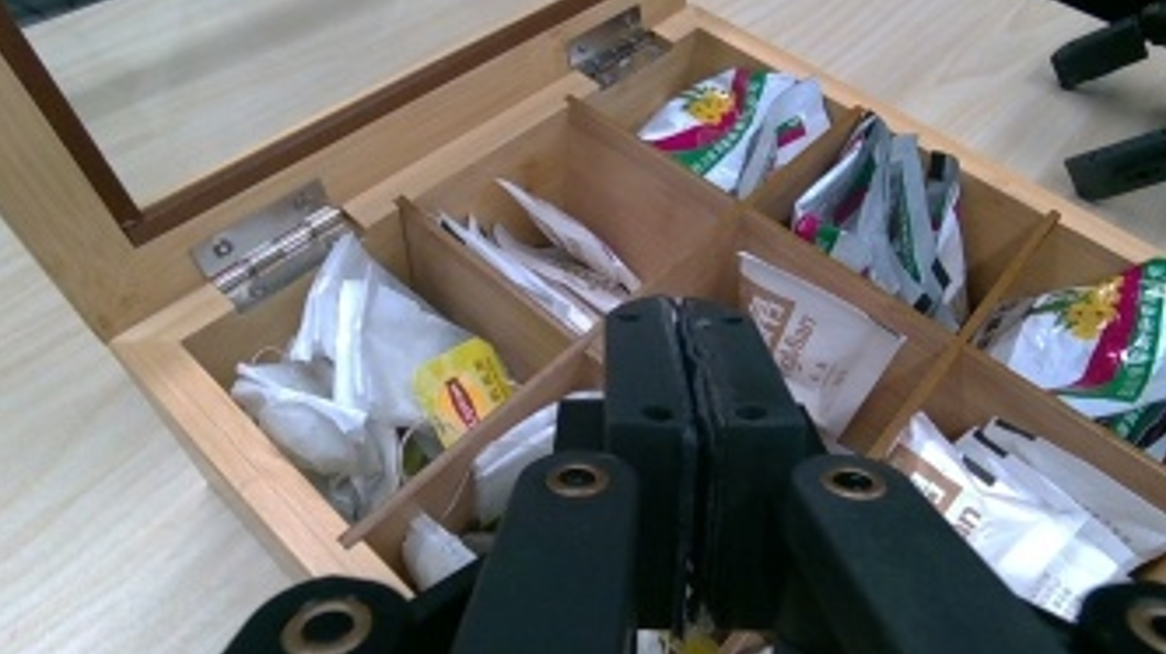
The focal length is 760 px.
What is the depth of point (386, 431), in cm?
18.0
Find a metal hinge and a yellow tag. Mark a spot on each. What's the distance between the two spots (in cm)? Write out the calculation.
Metal hinge: at (260, 253), depth ~ 19.9 cm
Yellow tag: at (463, 386), depth ~ 19.5 cm
Difference in the image plane ~ 6.4 cm
Depth difference = 19.9 - 19.5 = 0.4 cm
Distance = sqrt(difference in the image plane**2 + depth difference**2) = sqrt(6.4**2 + 0.4**2) = 6.4 cm
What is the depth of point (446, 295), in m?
0.22
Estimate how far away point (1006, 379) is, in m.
0.19
